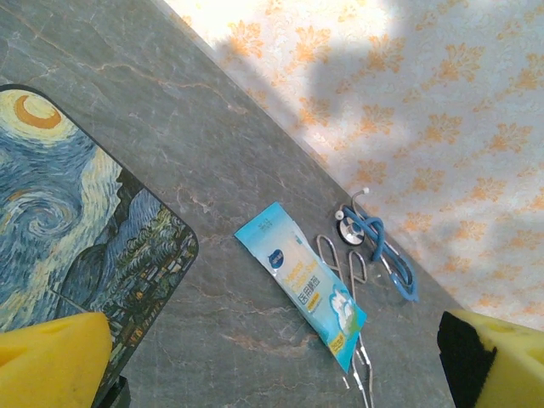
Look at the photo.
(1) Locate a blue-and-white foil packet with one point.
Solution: (299, 289)
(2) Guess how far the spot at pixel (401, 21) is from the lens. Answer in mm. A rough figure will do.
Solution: 407 millimetres from the camera.
